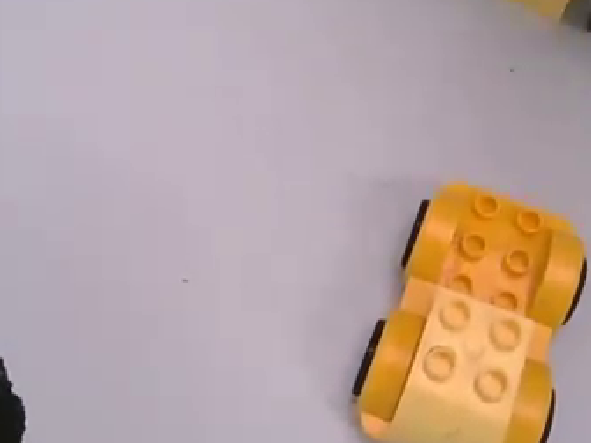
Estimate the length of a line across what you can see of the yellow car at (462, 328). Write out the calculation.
Physical span ≈ 5.2 cm
Endpoints: (398, 305), (548, 360)
Span in the image = √((548 - 398)² + (360 - 305)²) = 160 px
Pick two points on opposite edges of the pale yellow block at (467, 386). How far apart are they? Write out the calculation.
Physical span ≈ 3.0 cm
Endpoints: (412, 368), (512, 402)
Span in the image = √((512 - 412)² + (402 - 368)²) = 106 px
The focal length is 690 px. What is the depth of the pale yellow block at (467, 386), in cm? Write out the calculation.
Distance from the camera = focal length × physical span / span in the image = 690 × 3.0 / 106 = 19.5 cm
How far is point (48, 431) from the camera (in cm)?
22.6
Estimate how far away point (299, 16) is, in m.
0.313
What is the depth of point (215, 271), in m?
0.254
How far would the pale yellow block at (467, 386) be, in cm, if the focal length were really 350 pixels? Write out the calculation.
Distance from the camera = focal length × physical span / span in the image = 350 × 3.0 / 106 = 9.9 cm
